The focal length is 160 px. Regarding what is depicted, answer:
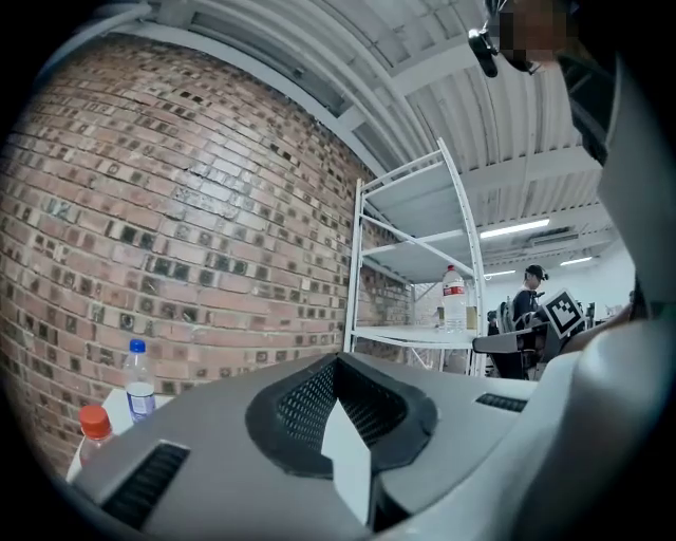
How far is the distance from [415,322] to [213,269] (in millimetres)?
1798

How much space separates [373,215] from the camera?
1.206 meters

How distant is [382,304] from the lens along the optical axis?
46.03 inches

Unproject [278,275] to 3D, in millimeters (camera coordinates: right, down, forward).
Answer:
(-247, 34, 617)

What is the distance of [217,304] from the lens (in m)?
0.439

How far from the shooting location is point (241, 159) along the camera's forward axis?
1.778ft

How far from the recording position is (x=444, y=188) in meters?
0.851

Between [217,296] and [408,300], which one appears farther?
[408,300]

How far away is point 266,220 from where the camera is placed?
61.0 centimetres

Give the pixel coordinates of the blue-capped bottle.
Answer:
(138, 381)

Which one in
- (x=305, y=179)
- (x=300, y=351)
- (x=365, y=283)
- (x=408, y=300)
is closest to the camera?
(x=300, y=351)

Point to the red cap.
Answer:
(96, 426)

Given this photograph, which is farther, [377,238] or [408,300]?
[408,300]

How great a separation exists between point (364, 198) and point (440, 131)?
1454 mm

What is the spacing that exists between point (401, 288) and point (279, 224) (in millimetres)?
1238

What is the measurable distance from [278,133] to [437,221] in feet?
4.315

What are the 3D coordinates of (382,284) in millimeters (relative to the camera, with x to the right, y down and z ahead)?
(330, 138, 1199)

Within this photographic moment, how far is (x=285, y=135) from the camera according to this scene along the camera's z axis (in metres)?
0.721

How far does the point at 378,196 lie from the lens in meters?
1.032
